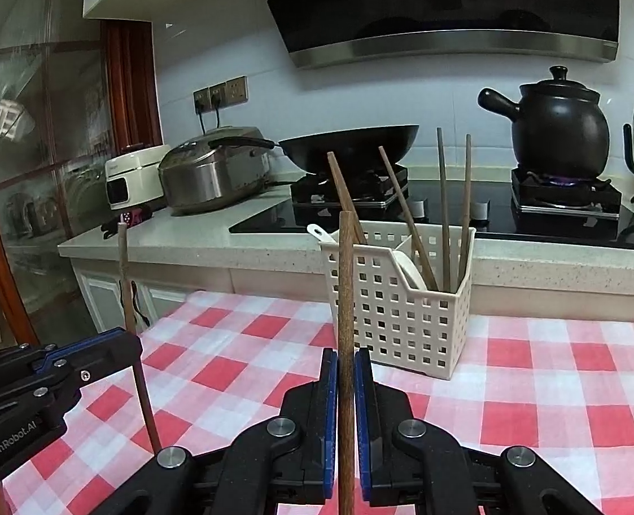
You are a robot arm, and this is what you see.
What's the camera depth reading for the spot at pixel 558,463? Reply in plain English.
The camera's distance to the spot at pixel 558,463 comes out to 20.1 cm.
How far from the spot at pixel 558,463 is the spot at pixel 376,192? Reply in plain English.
In the real scene, the spot at pixel 376,192 and the spot at pixel 558,463 are separated by 56.4 cm, point to point.
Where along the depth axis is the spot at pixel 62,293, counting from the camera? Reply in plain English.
Relative to the camera, the spot at pixel 62,293 sits at a depth of 114.7 cm.
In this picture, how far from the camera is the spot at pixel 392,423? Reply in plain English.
The depth of the spot at pixel 392,423 is 7.8 cm.
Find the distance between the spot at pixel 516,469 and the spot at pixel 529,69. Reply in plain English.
Going straight from the spot at pixel 516,469 to the spot at pixel 529,69 covers 101.3 cm.
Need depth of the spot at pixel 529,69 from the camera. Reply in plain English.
The scene depth at the spot at pixel 529,69 is 71.4 cm.
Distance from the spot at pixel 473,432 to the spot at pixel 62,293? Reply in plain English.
The direct distance between the spot at pixel 62,293 and the spot at pixel 473,432 works out to 148.2 cm.
